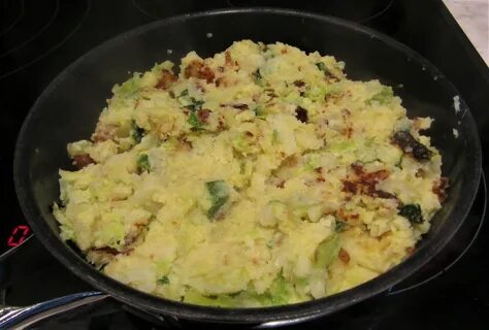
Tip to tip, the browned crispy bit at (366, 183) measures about 0.033 meters.
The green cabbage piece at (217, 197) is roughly 0.012 meters across.
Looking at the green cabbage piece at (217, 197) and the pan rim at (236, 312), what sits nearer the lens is the pan rim.
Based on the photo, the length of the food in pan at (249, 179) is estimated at 0.224 meters.
